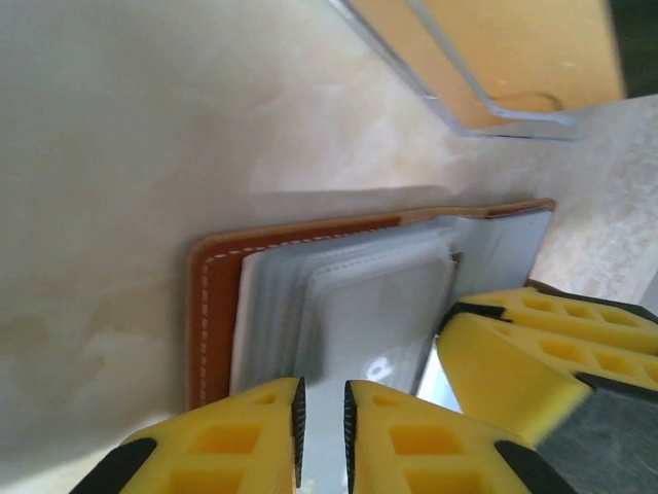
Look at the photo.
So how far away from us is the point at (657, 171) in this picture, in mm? 286 mm.
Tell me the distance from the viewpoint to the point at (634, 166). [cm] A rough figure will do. 25 cm.
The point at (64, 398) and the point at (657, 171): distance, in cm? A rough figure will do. 37 cm.
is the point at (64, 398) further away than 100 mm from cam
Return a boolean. False
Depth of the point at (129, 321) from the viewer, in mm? 75 mm.
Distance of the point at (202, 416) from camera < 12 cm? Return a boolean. True
